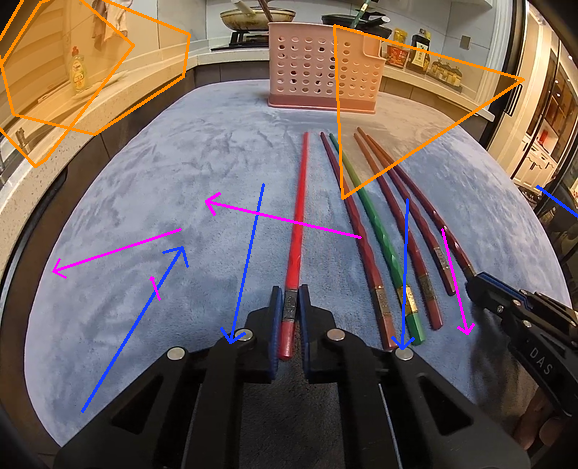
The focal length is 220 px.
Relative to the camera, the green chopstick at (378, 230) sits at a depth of 6.2 inches.
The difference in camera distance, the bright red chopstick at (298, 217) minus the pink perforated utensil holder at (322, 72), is -4.0 inches.
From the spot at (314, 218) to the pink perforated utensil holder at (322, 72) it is 9.9 inches.
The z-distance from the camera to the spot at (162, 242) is 5.7 inches.
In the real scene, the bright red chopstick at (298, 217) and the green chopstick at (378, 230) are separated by 2.4 inches, point to point.
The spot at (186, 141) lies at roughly 9.3 inches from the camera.
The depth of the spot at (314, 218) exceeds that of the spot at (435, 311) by 2.0 inches.
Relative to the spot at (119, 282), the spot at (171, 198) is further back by 2.1 inches.
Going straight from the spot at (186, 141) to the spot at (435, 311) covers 11.9 inches.
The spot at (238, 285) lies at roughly 5.1 inches from the camera.
